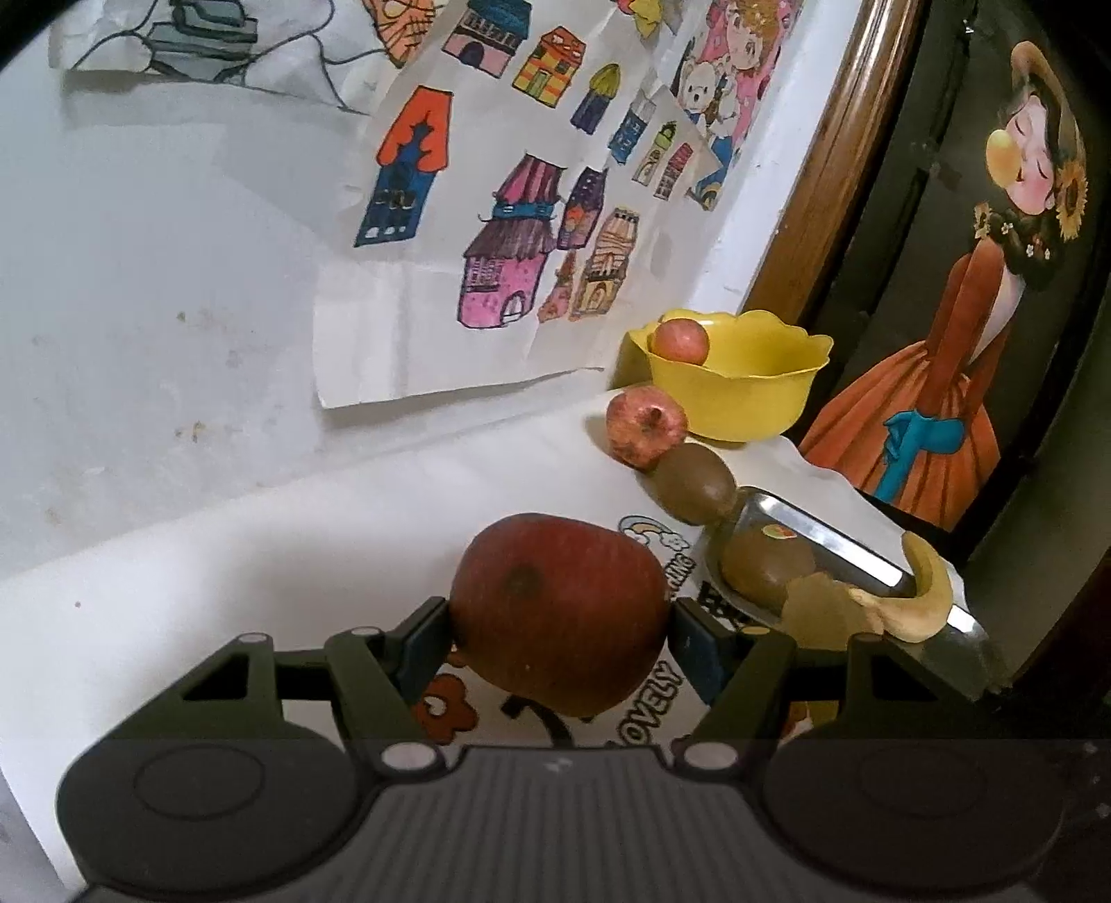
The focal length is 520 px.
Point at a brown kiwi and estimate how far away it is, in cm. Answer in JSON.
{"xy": [696, 487], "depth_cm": 34.0}
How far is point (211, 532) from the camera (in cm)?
18.2
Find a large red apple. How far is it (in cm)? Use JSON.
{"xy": [557, 606], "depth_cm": 12.1}
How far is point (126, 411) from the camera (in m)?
0.14
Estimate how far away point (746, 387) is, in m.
0.44
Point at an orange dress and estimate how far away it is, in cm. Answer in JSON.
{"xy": [935, 377], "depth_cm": 82.7}
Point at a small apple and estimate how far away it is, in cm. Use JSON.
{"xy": [646, 421], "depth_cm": 37.7}
